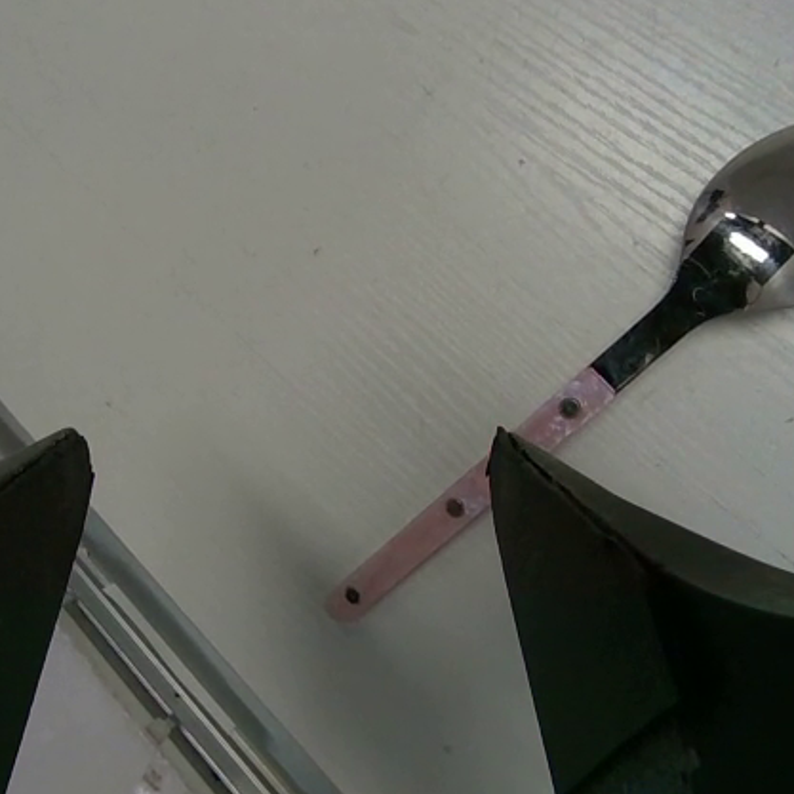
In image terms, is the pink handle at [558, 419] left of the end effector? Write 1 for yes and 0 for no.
0
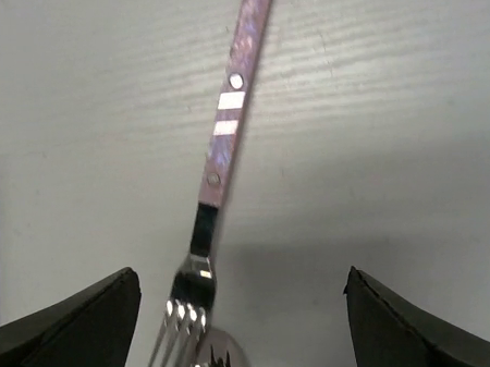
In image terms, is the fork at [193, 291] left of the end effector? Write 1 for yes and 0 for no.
1
